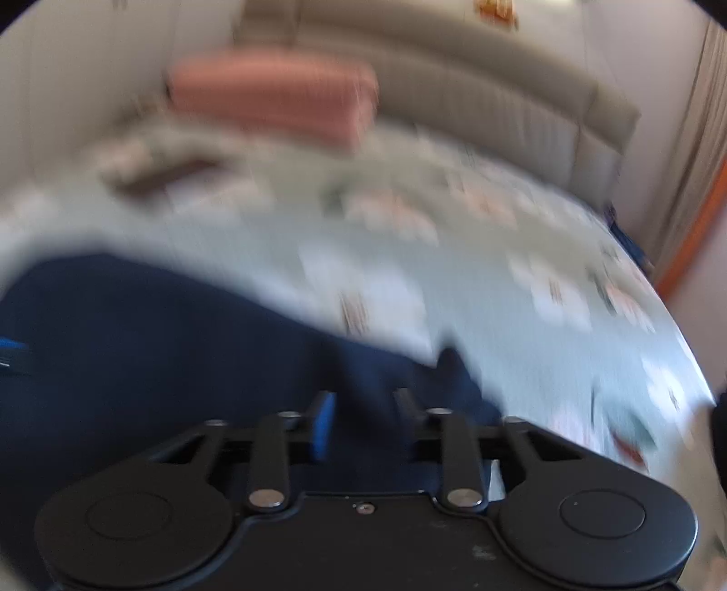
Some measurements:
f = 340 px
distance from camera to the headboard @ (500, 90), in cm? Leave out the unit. 111.5
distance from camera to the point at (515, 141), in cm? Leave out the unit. 121.7
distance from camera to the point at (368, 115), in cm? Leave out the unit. 97.9
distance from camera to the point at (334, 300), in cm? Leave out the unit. 38.8
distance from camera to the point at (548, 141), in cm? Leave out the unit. 120.2
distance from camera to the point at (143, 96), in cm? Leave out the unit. 123.2
